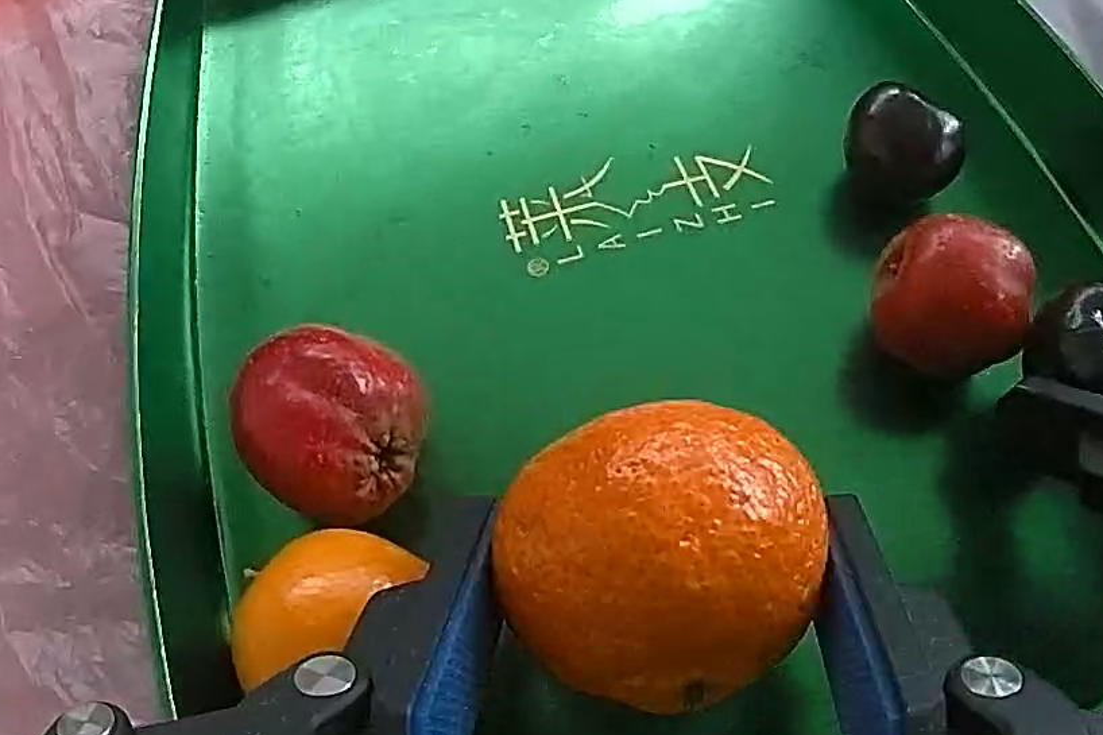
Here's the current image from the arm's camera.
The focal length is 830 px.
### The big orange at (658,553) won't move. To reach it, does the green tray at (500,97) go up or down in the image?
down

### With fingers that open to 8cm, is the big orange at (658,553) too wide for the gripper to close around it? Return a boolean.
false

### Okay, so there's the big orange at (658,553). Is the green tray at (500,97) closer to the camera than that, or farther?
farther

